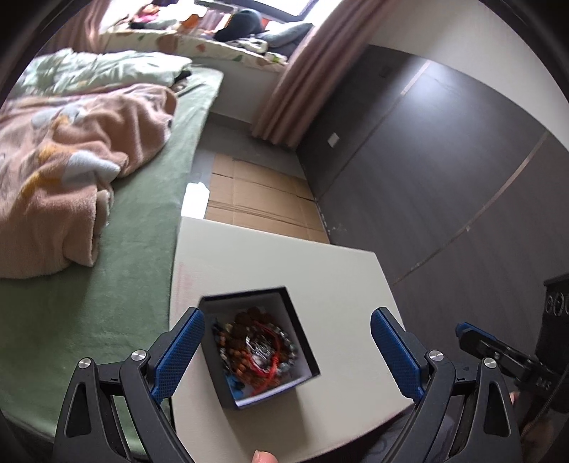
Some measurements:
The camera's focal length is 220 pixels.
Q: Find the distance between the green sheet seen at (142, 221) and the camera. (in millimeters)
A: The camera is 272 millimetres from the green sheet seen at (142, 221).
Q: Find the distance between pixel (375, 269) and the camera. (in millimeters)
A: The camera is 478 millimetres from pixel (375, 269).
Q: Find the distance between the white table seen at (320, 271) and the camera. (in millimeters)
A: The camera is 393 millimetres from the white table seen at (320, 271).
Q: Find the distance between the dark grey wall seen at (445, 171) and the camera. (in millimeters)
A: The camera is 647 millimetres from the dark grey wall seen at (445, 171).
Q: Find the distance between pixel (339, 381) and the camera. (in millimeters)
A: The camera is 270 millimetres from pixel (339, 381).
